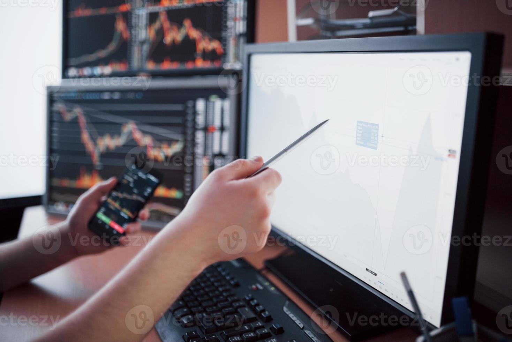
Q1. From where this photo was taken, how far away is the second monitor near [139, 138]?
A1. approx. 108.0 centimetres

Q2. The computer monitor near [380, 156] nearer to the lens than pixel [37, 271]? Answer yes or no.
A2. yes

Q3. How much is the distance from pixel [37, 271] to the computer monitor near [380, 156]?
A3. approx. 55.7 centimetres

